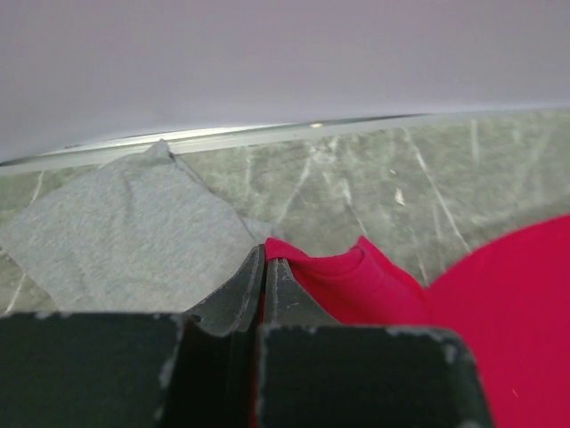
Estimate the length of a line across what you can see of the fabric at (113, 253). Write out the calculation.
Actual size ≈ 17.7 cm
Edge pixels: (57, 306), (197, 177)
Apparent size = √((197 - 57)² + (306 - 177)²) = 190 px
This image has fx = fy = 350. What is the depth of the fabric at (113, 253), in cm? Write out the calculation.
Depth = focal length × actual size / apparent size = 350 × 17.7 / 190 = 32.6 cm
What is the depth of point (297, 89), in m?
0.353
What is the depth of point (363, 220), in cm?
37.8
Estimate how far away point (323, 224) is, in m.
0.374
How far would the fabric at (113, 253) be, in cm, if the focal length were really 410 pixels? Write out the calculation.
Depth = focal length × actual size / apparent size = 410 × 17.7 / 190 = 38.2 cm
